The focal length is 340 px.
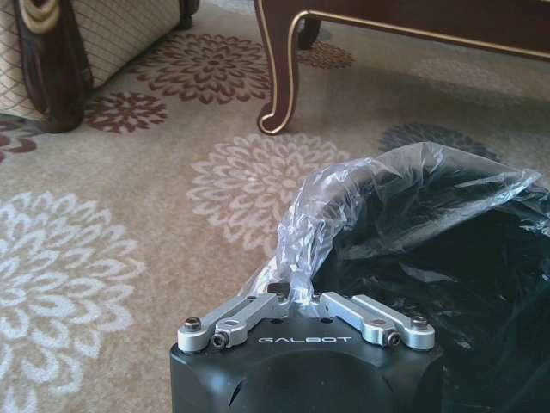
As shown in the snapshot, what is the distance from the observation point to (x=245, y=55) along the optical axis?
129.6cm

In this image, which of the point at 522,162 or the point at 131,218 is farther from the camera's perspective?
the point at 522,162

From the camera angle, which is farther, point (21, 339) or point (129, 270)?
point (129, 270)

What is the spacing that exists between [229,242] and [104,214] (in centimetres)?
25.1

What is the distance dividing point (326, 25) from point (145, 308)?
165.4 centimetres

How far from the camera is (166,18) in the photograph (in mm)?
1204

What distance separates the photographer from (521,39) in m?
0.677

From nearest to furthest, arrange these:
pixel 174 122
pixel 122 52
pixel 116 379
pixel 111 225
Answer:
pixel 116 379 < pixel 111 225 < pixel 174 122 < pixel 122 52

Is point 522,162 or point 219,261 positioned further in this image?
point 522,162

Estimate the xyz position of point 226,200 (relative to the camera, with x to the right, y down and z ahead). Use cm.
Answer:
(-10.7, -2.5, 73.0)

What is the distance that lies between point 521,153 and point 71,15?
1260 millimetres

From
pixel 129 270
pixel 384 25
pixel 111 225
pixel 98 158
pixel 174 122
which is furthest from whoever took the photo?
pixel 174 122

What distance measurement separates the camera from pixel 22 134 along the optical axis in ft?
2.628

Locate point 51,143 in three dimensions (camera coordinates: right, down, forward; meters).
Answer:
(-0.531, -0.161, 0.792)

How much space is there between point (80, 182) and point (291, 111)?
1.720 ft

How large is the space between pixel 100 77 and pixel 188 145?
32.5 centimetres

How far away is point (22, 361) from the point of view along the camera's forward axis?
46.1 centimetres

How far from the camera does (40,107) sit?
732mm

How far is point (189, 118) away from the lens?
0.938 meters

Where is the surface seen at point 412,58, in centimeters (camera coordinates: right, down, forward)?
(61.3, -68.3, 150.2)

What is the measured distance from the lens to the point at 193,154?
2.718 feet

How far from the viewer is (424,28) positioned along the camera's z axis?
69.3 cm

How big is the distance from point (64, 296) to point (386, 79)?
4.131 ft
